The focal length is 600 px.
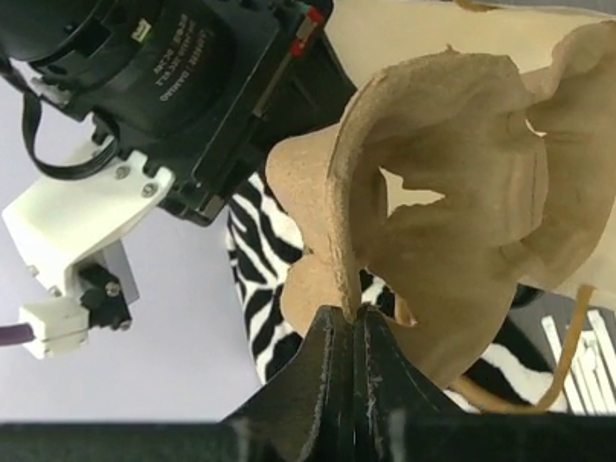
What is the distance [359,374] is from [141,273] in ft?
2.364

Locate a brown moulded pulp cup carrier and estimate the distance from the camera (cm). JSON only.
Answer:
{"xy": [456, 203], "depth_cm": 18.8}

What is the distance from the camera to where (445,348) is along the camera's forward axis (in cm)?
18.0

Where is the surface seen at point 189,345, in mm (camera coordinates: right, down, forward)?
(-154, 151, 806)

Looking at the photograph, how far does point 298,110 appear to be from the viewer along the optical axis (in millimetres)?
275

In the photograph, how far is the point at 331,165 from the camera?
136 millimetres

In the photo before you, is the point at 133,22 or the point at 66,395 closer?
the point at 133,22

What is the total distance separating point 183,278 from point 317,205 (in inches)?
27.05

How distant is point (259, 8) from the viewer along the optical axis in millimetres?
250

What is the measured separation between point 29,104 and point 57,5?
5.7 centimetres

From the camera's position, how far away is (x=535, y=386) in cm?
59.7

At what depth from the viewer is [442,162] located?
0.181 meters

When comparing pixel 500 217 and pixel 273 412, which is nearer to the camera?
pixel 273 412

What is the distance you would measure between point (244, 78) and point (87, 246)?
8.9cm

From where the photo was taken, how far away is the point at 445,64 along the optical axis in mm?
150

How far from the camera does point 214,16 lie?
0.770 ft

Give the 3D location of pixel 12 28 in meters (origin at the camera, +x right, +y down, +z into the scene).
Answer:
(-0.086, -0.059, 0.183)

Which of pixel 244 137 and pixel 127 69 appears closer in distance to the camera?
pixel 127 69
